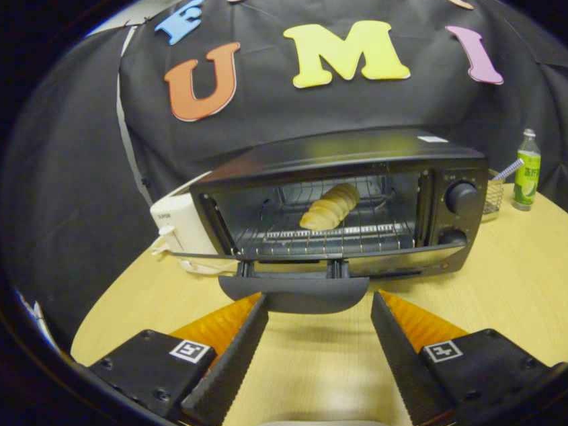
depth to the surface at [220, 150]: 649 millimetres
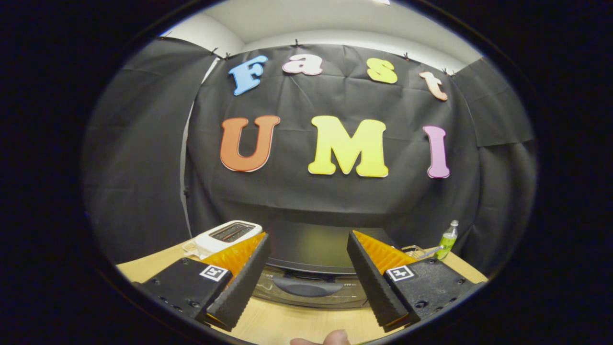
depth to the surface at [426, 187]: 568 millimetres
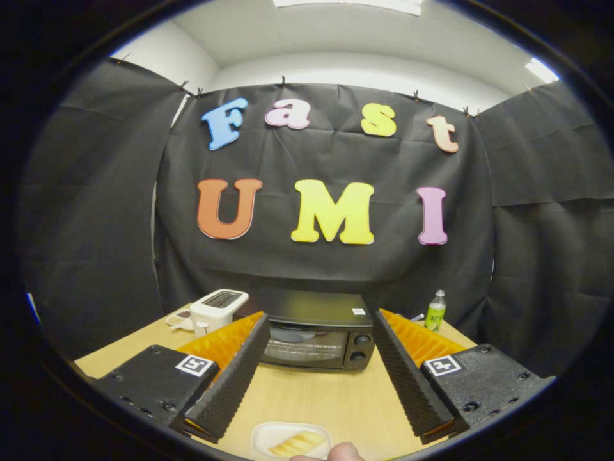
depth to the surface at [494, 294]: 690 millimetres
